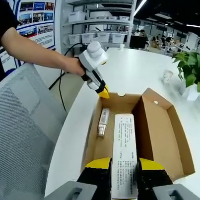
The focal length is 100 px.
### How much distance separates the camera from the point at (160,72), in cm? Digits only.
76.0

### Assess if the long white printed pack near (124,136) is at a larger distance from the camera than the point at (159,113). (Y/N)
N

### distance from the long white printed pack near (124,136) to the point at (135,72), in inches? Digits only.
27.3

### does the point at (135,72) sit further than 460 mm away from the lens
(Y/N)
Y

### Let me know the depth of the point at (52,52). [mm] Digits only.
290

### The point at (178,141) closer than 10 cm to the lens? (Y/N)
N

